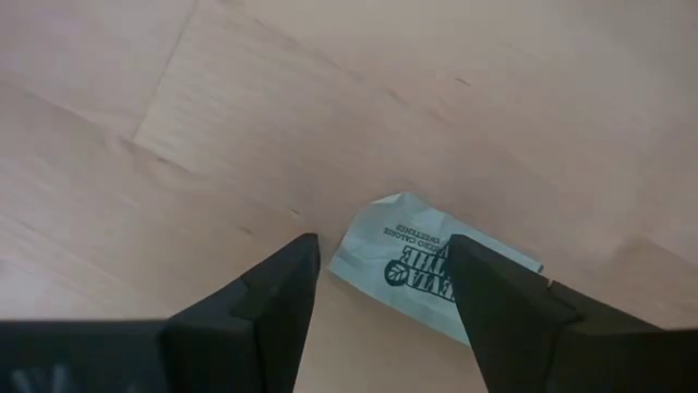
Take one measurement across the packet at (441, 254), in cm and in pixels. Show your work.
Real size ≈ 3.3 cm
Endpoints: (409, 315), (459, 221)
Size in pixels = sqrt((459 - 409)^2 + (315 - 221)^2) = 106 px
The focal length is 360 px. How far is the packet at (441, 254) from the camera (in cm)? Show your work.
Depth = focal length * real size / size in pixels = 360 * 3.3 / 106 = 11.2 cm
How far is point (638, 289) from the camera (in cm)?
11.7
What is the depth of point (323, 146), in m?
0.104
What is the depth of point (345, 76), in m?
0.103
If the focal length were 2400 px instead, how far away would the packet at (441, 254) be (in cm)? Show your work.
Depth = focal length * real size / size in pixels = 2400 * 3.3 / 106 = 74.7 cm
